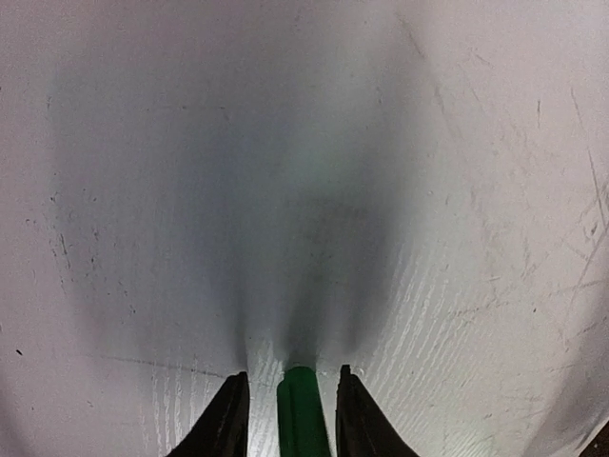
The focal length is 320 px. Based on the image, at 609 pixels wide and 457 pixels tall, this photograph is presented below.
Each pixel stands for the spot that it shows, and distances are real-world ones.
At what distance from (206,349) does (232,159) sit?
0.205 ft

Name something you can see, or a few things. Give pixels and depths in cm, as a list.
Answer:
- table (476, 190): 9.0 cm

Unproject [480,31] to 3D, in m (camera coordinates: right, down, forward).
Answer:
(0.056, -0.058, 0.076)

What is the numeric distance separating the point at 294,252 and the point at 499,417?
0.145 metres

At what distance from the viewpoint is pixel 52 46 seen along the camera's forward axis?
0.230ft

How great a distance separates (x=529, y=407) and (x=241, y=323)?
165mm

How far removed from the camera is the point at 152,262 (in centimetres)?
9.0

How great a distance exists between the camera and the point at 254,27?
74 millimetres

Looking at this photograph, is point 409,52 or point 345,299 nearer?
point 409,52

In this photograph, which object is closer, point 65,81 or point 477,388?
point 65,81

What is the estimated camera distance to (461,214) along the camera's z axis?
92 millimetres

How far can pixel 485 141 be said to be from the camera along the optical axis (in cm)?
8.6

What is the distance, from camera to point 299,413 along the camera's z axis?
0.273ft

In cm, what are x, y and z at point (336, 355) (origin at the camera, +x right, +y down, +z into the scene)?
(1.3, 4.5, 10.3)

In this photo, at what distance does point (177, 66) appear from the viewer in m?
0.075

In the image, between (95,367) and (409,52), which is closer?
(409,52)

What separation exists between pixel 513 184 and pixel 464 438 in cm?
13.0

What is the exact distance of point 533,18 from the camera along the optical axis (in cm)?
7.5
